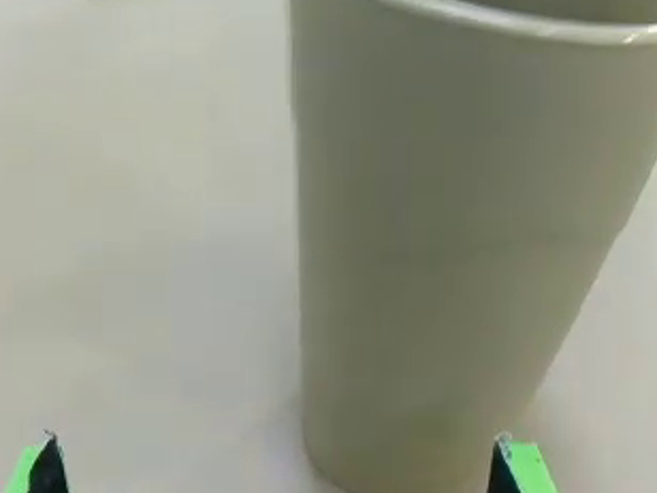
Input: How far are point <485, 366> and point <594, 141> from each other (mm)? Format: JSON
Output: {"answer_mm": 64}
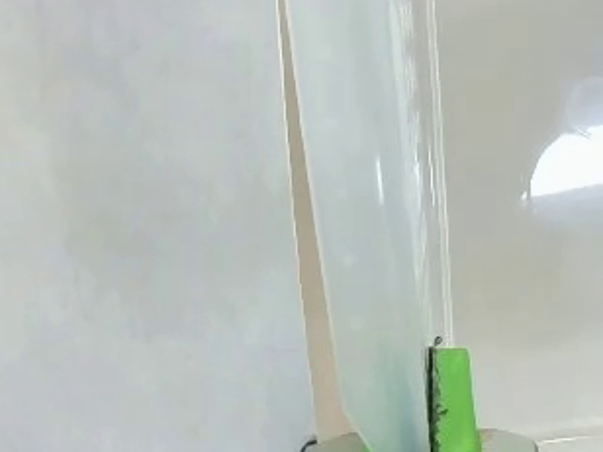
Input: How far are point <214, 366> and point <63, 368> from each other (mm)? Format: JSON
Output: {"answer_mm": 422}
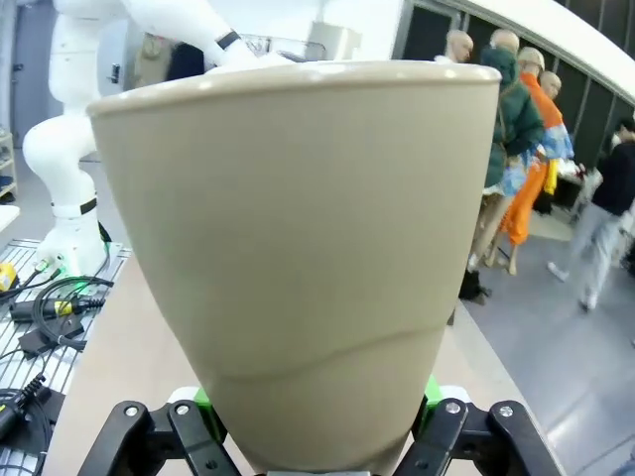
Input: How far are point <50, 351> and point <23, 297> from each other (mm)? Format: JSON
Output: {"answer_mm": 169}
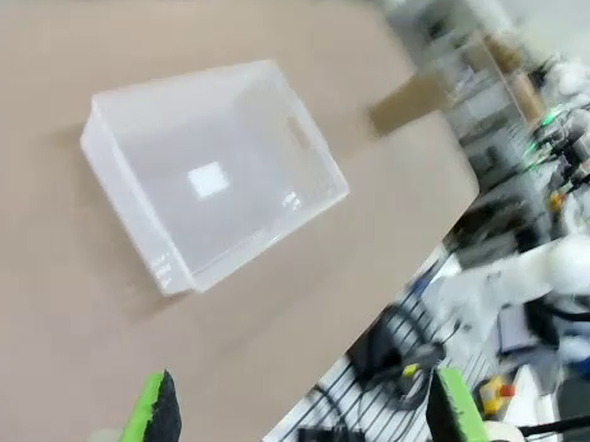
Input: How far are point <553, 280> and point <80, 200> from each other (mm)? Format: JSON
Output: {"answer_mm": 931}
